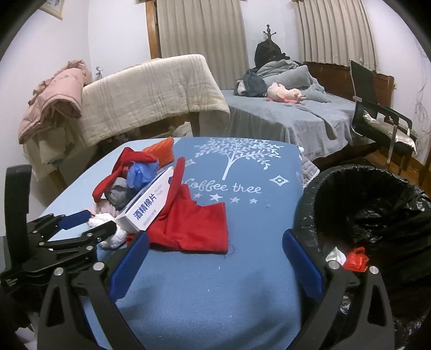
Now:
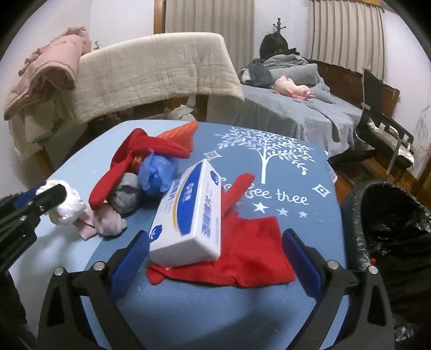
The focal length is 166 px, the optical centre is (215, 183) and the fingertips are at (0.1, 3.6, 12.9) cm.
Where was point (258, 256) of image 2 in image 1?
[202, 231]
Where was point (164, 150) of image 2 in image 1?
[141, 160]
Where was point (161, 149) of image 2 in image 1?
[139, 159]
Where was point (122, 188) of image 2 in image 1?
[115, 188]
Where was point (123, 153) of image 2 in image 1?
[118, 165]
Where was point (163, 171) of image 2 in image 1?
[143, 174]
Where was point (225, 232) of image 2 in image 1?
[180, 214]
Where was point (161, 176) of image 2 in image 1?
[141, 178]
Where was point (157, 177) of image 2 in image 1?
[136, 178]
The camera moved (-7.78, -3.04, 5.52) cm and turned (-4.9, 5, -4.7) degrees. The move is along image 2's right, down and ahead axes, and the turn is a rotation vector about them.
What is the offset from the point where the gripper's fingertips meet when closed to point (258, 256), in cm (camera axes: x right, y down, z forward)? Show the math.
Match in image 1: (202, 231)
Lens distortion: small
Without the rotation = (202, 231) rotated by (4.9, -5, 4.7) degrees = (184, 215)
Disparity in x = 184 - 258 = -74 px
Pixels from centre = 184 - 215 = -31 px
Depth = (focal length * move right - pixels from centre * move ahead) / disparity = (166 * (-7.78) - (-31) * 5.52) / (-74) = (-1291.48 - (-171.12)) / (-74) = -1120.36 / (-74) = 15.1 cm
Right of the camera: about 4.3 cm
Down from the camera: about 7.3 cm
From the fingertips = (right, down, depth) - fingertips = (4.3, 7.3, 15.1) - (0.1, 3.6, 12.9) = (4.2, 3.7, 2.2) cm
Between the fingers? no
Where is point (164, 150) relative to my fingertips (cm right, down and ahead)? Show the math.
Match in image 1: (141, 160)
Lens distortion: too large to triangulate
Depth by eye: about 16.4 cm
Right of the camera: about -5.3 cm
Down from the camera: about -3.4 cm
From the fingertips = (right, down, depth) - fingertips = (-5.3, -3.4, 16.4) - (0.1, 3.6, 12.9) = (-5.4, -7.0, 3.5) cm
Between the fingers? no
